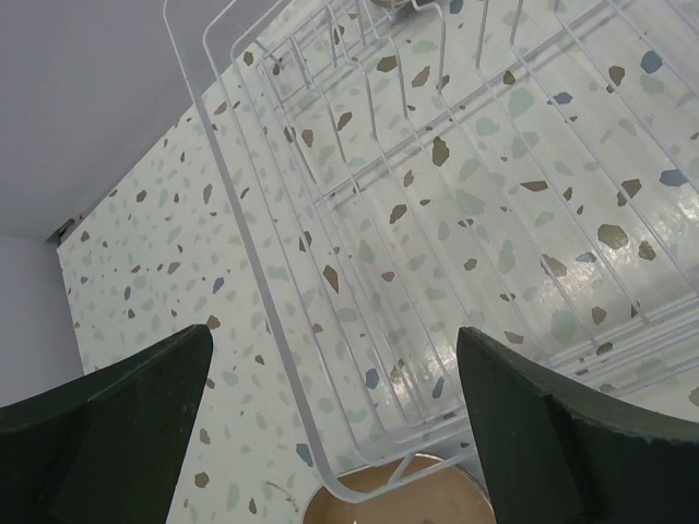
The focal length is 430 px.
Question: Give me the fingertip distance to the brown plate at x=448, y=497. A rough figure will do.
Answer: 8 inches.

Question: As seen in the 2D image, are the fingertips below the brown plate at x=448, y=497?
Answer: No.

